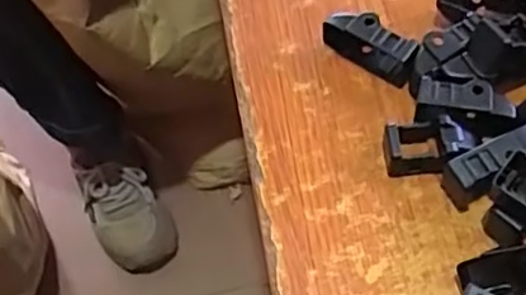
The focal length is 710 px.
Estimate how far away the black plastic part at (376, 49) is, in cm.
37.2
